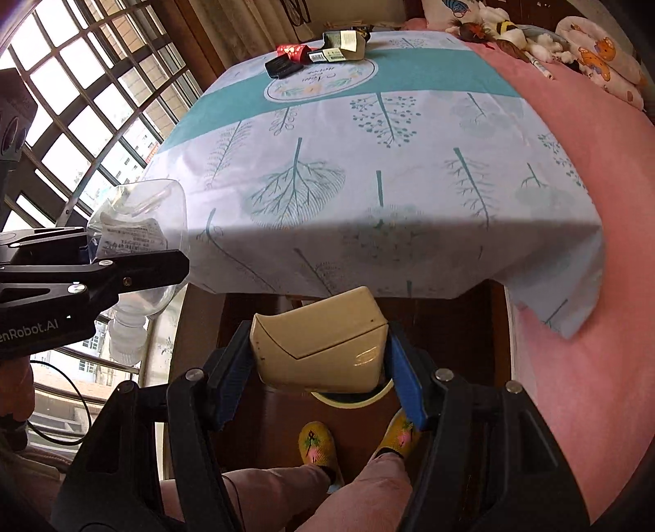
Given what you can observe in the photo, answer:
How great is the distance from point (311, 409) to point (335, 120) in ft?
2.59

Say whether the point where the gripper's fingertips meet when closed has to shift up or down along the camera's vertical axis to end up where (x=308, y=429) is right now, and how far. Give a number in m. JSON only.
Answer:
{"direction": "down", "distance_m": 0.497}

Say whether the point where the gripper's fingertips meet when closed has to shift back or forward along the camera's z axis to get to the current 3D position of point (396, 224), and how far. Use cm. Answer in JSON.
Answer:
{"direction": "forward", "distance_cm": 5.7}

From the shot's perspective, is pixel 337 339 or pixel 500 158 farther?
pixel 500 158

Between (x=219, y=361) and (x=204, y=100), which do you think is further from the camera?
(x=204, y=100)

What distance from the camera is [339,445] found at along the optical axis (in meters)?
0.62

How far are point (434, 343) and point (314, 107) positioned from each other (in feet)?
2.32

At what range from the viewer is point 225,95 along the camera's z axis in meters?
0.44

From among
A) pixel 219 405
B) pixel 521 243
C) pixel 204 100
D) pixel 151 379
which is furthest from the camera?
pixel 151 379

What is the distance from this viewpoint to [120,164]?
535mm

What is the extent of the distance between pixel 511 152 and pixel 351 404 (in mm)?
533

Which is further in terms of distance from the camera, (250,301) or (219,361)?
(250,301)

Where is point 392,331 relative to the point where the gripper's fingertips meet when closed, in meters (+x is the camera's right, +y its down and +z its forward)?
(0.030, -0.004, -0.026)

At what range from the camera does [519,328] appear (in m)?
0.36

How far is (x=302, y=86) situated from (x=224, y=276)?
325mm

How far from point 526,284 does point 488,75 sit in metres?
0.34

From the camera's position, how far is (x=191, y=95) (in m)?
0.78

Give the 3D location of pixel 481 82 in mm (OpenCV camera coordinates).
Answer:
(245, -266, 258)

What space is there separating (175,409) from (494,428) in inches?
3.89

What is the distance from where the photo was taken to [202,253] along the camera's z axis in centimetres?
26.2

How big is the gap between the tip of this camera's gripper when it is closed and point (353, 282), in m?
0.15

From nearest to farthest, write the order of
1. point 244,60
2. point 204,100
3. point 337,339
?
point 337,339 < point 204,100 < point 244,60

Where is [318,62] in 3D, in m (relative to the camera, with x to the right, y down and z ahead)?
(-0.006, -0.395, 0.404)

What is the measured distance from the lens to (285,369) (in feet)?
0.31

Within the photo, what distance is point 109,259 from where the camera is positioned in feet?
0.28

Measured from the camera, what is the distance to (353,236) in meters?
0.20

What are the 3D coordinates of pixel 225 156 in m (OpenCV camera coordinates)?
(-0.126, -0.131, 0.298)
